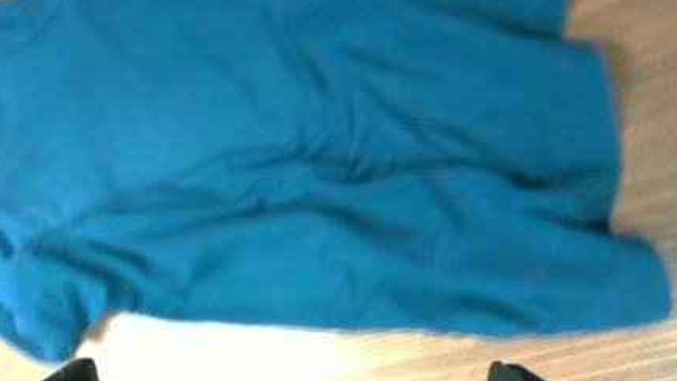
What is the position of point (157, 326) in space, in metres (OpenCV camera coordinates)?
(-0.183, 0.136, 0.501)

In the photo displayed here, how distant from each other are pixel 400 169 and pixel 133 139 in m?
0.278

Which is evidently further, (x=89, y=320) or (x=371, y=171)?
(x=89, y=320)

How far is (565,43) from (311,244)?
253 mm

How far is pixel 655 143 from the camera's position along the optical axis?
0.374 meters

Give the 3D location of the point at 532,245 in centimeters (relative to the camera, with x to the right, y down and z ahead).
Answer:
(14.4, 4.1, 39.2)

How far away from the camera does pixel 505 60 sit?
0.404 meters

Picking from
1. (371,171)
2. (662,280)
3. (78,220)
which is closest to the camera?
(662,280)

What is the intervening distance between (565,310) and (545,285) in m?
0.022

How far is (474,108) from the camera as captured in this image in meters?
0.412

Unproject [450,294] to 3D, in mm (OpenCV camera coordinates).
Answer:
(88, 83, 411)

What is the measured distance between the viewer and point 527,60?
399 millimetres

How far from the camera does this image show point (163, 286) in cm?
48.1

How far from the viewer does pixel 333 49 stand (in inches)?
17.72

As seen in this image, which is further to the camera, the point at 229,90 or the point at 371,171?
the point at 229,90

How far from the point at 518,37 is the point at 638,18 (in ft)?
0.262

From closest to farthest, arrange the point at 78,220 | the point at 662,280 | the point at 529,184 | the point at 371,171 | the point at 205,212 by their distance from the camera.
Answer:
the point at 662,280 → the point at 529,184 → the point at 371,171 → the point at 205,212 → the point at 78,220

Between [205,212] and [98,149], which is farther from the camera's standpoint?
[98,149]

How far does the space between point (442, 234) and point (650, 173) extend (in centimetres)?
15.1

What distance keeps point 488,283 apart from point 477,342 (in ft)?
0.159

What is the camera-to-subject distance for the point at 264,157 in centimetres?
46.7

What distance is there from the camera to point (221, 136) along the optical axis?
0.482m

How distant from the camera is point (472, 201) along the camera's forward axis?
40.8cm
